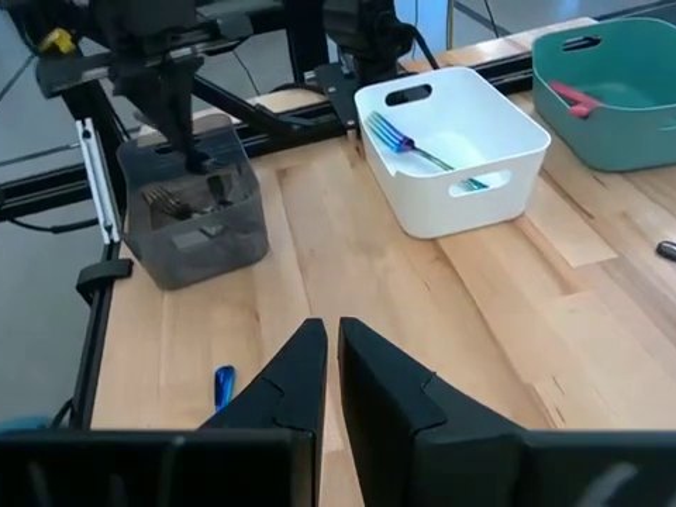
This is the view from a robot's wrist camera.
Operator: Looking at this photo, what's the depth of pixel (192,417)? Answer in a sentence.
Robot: The camera is separated from pixel (192,417) by 34.6 centimetres.
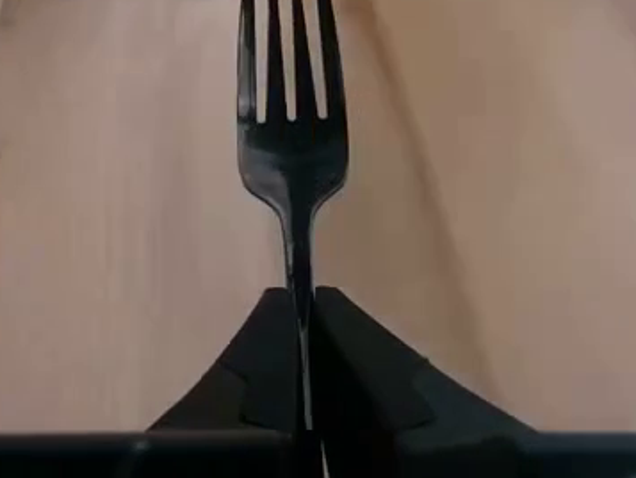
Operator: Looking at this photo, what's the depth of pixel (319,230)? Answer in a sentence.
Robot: The camera is separated from pixel (319,230) by 15.3 centimetres.
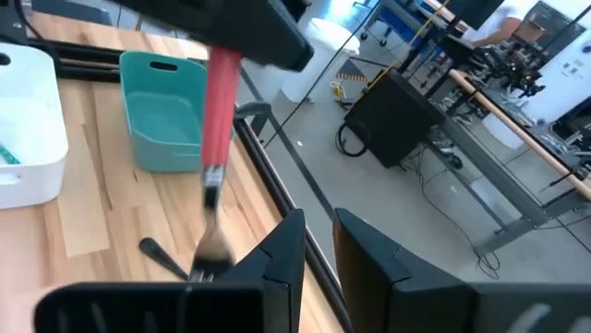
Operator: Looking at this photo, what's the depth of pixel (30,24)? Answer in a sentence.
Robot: The camera is separated from pixel (30,24) by 47.2 centimetres.
